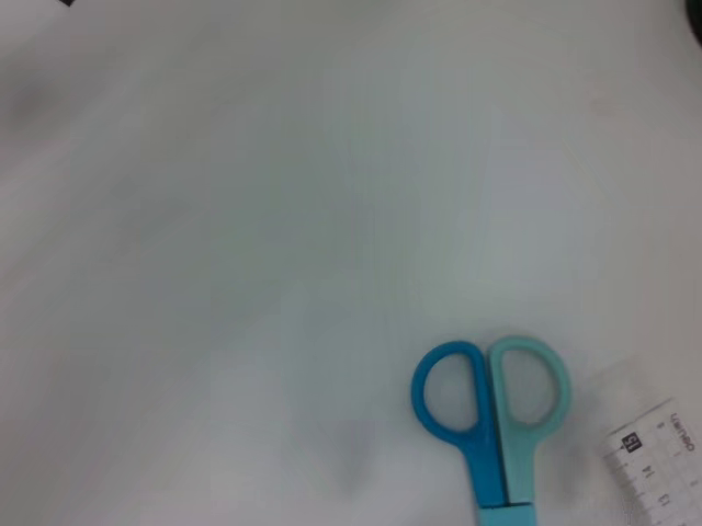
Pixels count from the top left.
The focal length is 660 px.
Taking depth into account, the spot at pixel [179, 444] and the spot at pixel [257, 462] are 1 inch apart.
The spot at pixel [179, 444] sits 9 inches from the camera.
The Euclidean distance from the spot at pixel [501, 296] to the spot at pixel [581, 409] measures 2 inches.
In camera coordinates, the spot at pixel [271, 113] has a depth of 10 inches.
The picture puts the spot at pixel [166, 240] at a depth of 10 inches.
